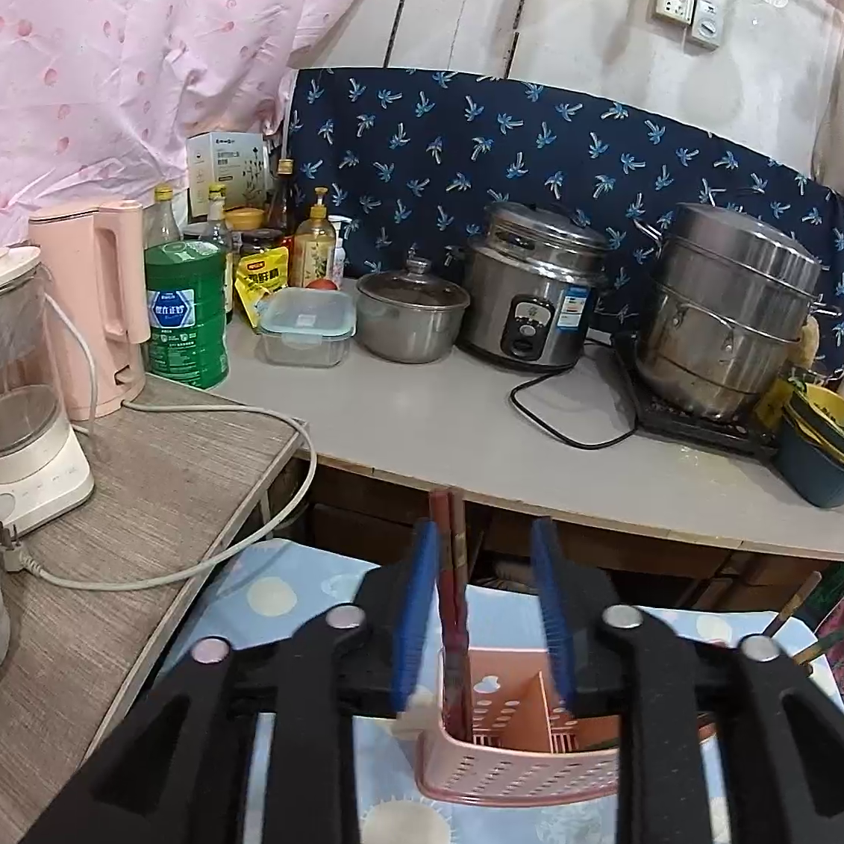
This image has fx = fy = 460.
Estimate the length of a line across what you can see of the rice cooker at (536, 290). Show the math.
Real span ≈ 22.4 cm
Endpoints: (466, 273), (594, 305)
Span in the image = √((594 - 466)² + (305 - 273)²) = 132 px
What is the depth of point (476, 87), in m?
0.776
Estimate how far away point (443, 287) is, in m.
0.724
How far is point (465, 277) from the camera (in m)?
0.778
